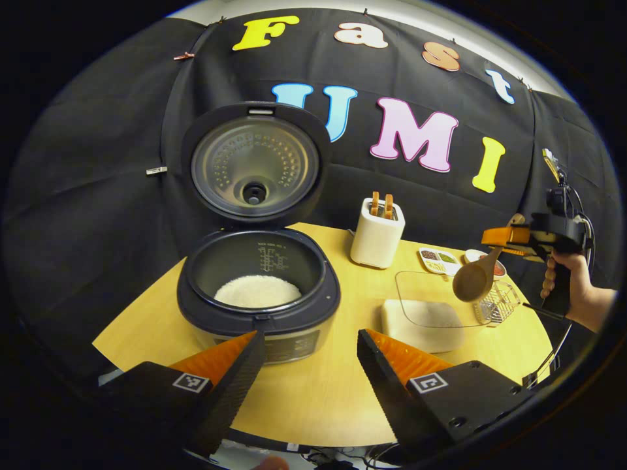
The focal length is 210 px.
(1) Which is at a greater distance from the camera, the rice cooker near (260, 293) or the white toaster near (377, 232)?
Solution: the white toaster
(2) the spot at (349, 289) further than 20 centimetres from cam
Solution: yes
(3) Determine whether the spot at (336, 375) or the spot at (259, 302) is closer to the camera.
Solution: the spot at (336, 375)
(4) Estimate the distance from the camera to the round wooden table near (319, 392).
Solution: around 23.2 centimetres
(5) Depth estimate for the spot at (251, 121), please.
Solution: around 23.8 centimetres
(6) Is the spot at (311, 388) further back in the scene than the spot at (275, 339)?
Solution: yes
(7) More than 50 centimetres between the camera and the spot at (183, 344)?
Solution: no
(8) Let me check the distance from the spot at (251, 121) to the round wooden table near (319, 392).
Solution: around 46.1 centimetres
